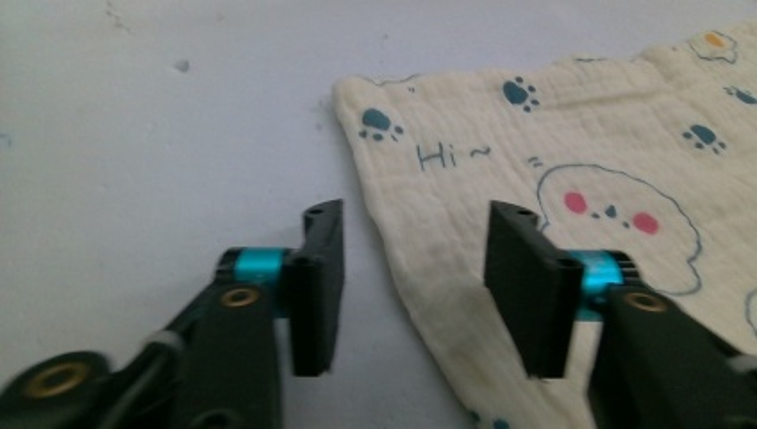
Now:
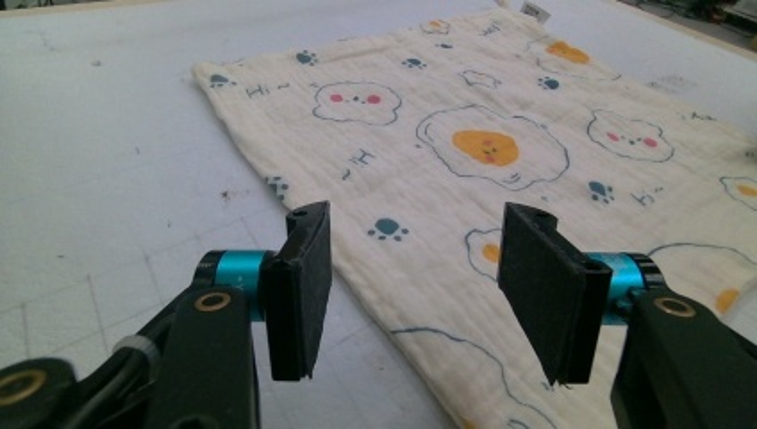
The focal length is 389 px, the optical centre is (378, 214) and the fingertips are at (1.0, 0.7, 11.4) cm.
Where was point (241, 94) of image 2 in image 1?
[409, 159]
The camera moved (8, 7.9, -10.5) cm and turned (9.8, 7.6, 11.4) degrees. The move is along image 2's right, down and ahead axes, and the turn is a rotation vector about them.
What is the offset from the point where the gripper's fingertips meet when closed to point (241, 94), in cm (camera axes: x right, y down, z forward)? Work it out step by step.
Same point in image 1: (409, 159)
Lens distortion: small
Without the rotation = (409, 159) rotated by (-9.8, -7.6, -11.4) degrees = (353, 226)
Parallax in y = 226 - 94 = 132 px
Pixels from centre = 226 - 214 = 12 px
Depth = (focal length * move down - pixels from centre * move ahead) / parallax = (389 * 7.9 - 12 * (-10.5)) / 132 = (3073.1 - (-126)) / 132 = 3199.1 / 132 = 24.2 cm
Right of the camera = (x - centre x) * depth / focal length = (241 - 378) * 24.2 / 389 = -8.5 cm
Down from the camera = (y - centre y) * depth / focal length = (94 - 214) * 24.2 / 389 = -7.5 cm
From the fingertips = (right, down, depth) - fingertips = (-8.5, -7.5, 24.2) - (1.0, 0.7, 11.4) = (-9.5, -8.2, 12.8) cm
Would the fingertips close on that exact spot? no
